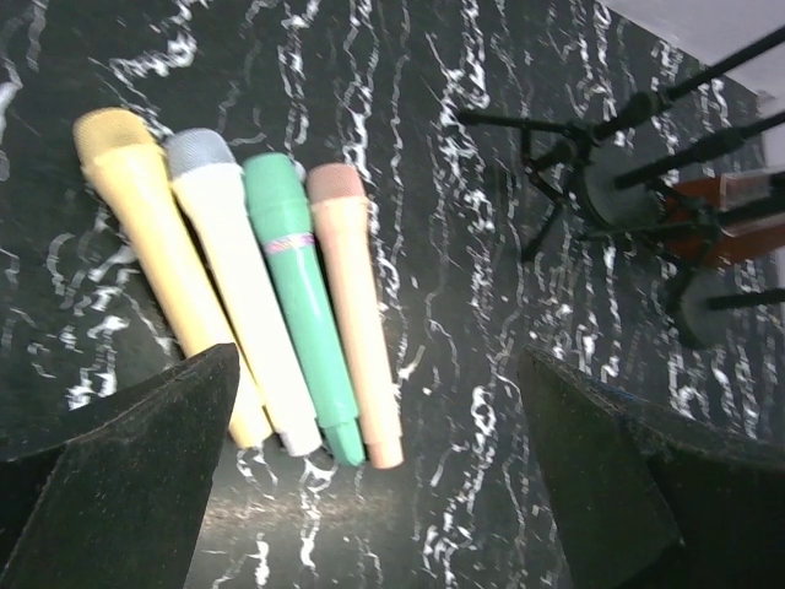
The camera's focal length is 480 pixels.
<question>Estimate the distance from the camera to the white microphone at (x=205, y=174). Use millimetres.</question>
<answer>311</answer>
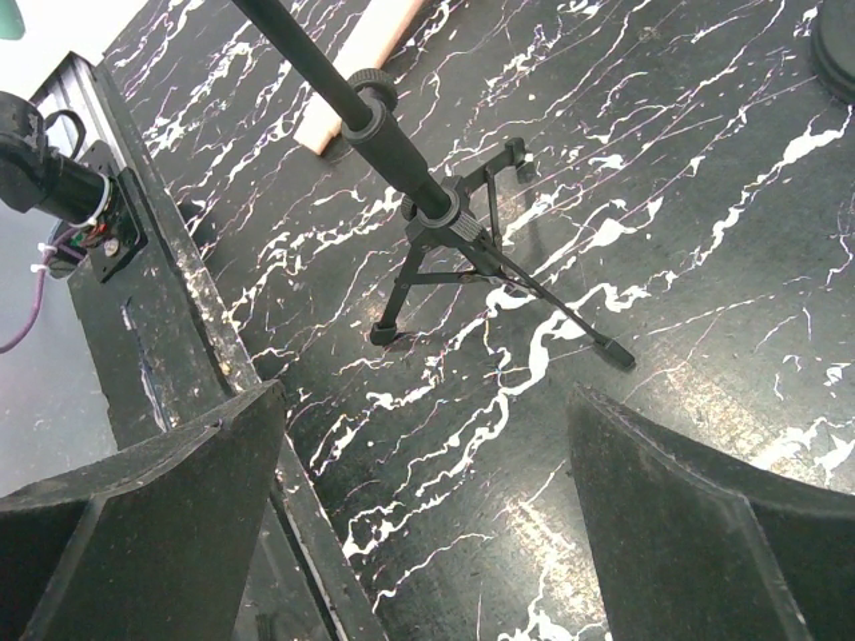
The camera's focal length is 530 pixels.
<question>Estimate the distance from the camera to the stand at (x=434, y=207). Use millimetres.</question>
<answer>243</answer>
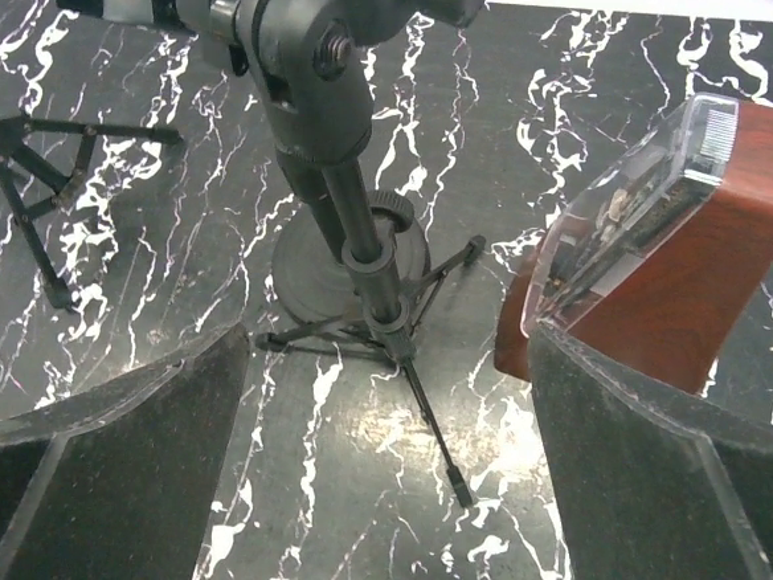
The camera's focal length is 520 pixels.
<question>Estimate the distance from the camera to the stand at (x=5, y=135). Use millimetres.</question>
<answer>329</answer>
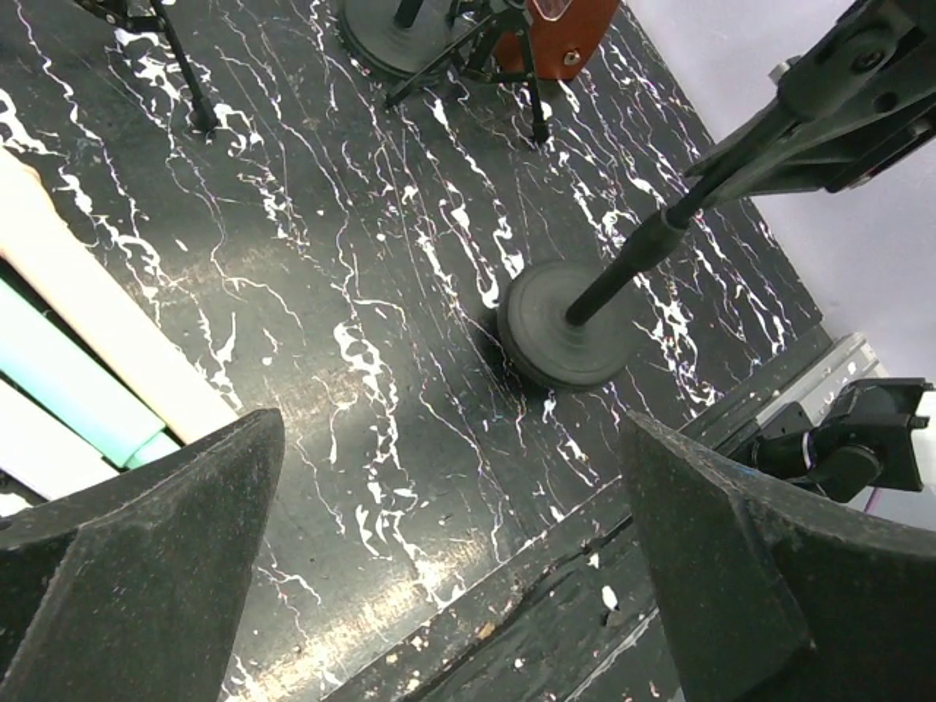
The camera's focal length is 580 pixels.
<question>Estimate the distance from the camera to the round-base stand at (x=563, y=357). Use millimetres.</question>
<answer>412</answer>
